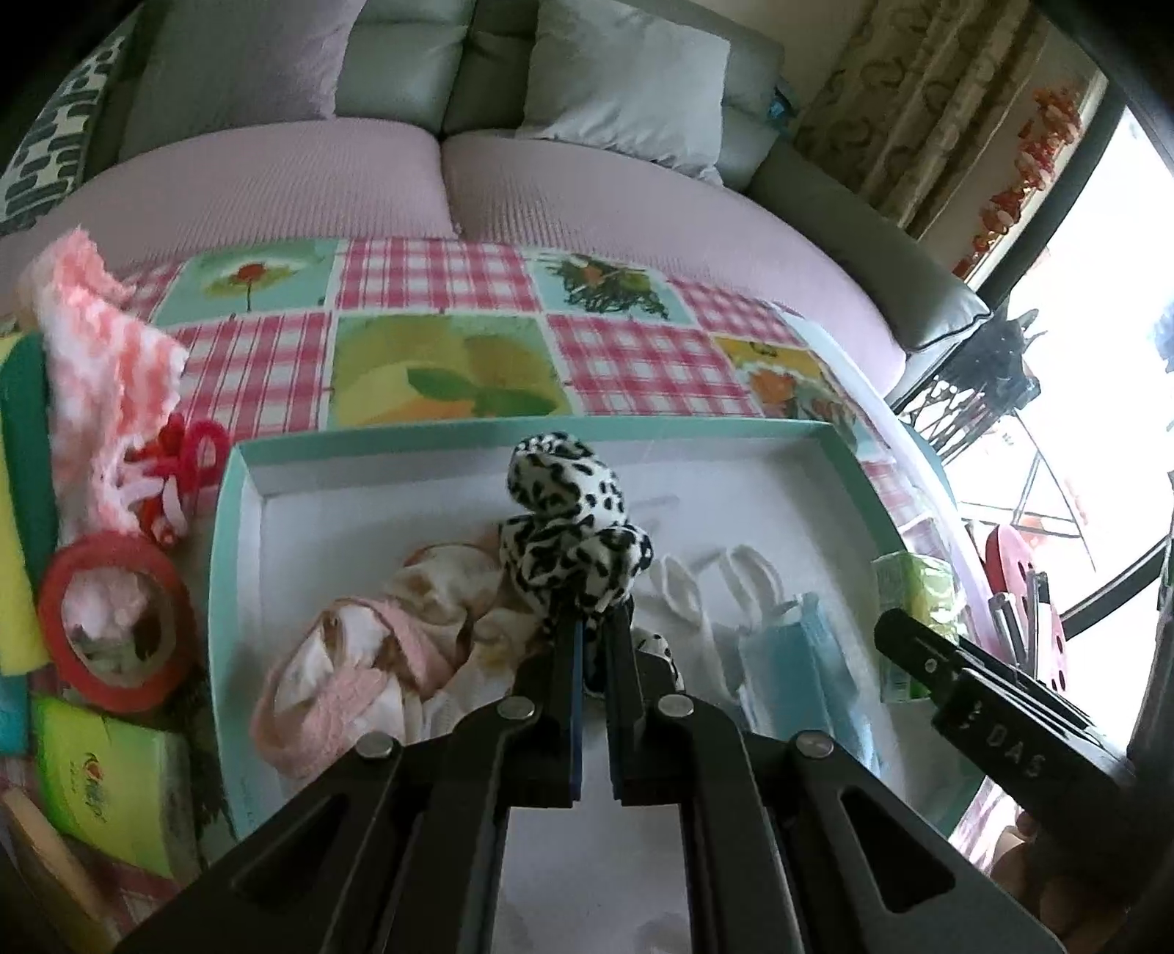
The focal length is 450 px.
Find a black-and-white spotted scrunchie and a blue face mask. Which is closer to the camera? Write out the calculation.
Black-and-white spotted scrunchie: at (577, 548), depth ≈ 11.1 cm
Blue face mask: at (800, 684), depth ≈ 13.5 cm
Compare the depths: 11.1 < 13.5
Closer to the camera: black-and-white spotted scrunchie
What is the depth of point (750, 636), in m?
0.149
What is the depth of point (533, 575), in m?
0.118
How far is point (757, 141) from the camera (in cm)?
76.0
